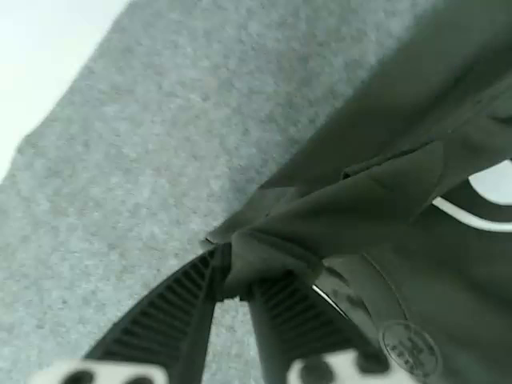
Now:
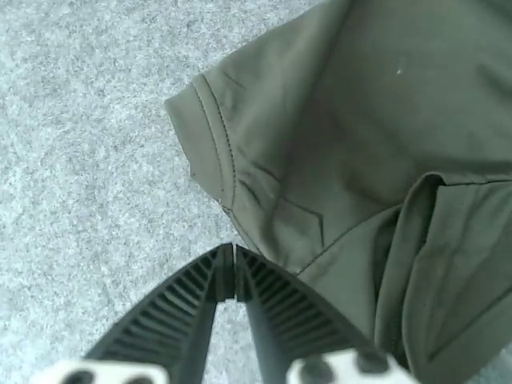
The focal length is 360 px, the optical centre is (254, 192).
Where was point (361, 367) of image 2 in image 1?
on the gripper
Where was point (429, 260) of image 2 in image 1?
out of view
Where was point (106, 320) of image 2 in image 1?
out of view
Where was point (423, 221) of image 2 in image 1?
out of view
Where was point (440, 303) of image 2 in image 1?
out of view
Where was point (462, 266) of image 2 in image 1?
out of view
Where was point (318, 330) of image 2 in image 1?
on the gripper
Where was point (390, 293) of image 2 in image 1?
out of view
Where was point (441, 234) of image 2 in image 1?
out of view
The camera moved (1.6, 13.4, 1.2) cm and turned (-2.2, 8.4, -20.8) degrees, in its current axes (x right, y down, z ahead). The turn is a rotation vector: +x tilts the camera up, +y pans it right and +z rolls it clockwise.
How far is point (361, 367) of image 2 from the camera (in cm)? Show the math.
Same point in image 1: it moves with the camera, so can't triangulate
Depth by eye ≈ 7.4 cm
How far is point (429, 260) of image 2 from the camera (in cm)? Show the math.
Same point in image 1: out of view, so can't triangulate
Depth by eye ≈ 17.5 cm
